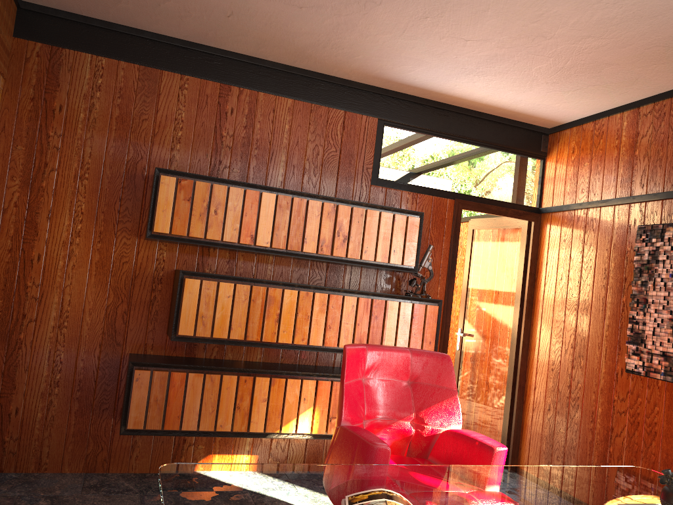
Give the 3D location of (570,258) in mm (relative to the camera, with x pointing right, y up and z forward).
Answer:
(1619, -43, 4039)

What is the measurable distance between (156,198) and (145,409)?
1.15 m

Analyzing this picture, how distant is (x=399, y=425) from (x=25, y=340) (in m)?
2.09

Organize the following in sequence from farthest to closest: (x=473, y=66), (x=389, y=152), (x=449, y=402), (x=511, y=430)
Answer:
(x=511, y=430), (x=389, y=152), (x=473, y=66), (x=449, y=402)

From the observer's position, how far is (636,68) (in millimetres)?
3168

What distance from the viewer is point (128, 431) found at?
3116 millimetres

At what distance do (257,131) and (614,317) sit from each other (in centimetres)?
251

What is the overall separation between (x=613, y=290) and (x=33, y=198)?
3483mm

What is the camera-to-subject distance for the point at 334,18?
9.81 feet

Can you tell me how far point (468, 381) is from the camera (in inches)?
188

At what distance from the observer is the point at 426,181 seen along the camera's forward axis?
409 cm

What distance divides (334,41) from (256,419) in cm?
218

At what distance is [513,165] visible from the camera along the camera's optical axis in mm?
4340

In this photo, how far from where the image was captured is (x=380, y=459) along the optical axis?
2.14m

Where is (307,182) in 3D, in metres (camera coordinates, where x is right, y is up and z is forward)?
(-0.19, 0.45, 3.77)

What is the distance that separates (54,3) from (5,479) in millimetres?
2579

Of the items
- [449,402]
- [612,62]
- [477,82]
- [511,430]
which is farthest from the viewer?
[511,430]

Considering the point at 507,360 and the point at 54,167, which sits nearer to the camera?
the point at 54,167

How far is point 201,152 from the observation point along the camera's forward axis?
3549 mm

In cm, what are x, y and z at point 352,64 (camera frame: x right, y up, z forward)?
(10, 116, 359)

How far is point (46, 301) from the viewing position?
325 centimetres

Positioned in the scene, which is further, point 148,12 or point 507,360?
point 507,360

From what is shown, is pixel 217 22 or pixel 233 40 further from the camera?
pixel 233 40
